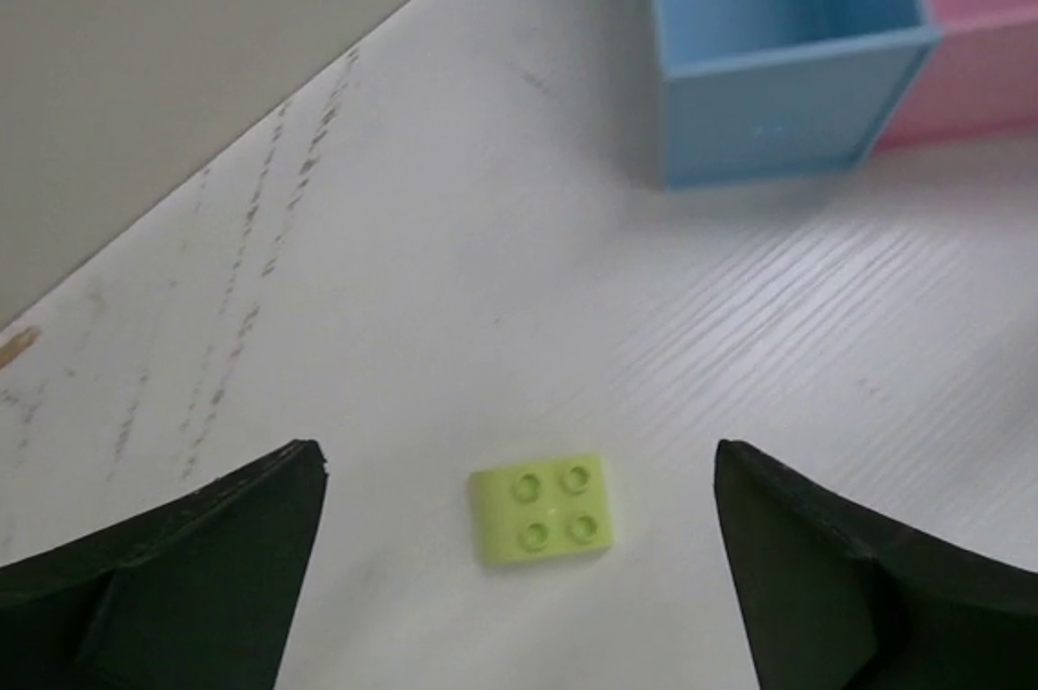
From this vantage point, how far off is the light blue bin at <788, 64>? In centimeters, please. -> 19.6 cm.
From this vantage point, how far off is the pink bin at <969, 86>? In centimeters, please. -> 22.4 cm.
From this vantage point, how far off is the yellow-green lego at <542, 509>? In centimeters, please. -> 24.5 cm.
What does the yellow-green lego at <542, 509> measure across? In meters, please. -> 0.033 m.
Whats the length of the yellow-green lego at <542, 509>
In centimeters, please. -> 4.8 cm.
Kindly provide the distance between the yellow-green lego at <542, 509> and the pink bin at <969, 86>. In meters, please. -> 0.195 m.
